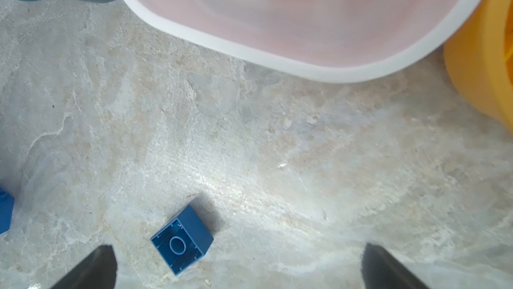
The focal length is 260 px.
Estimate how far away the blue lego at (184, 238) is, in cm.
18.2
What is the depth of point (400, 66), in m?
0.097
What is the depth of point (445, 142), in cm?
15.4
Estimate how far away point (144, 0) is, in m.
0.127
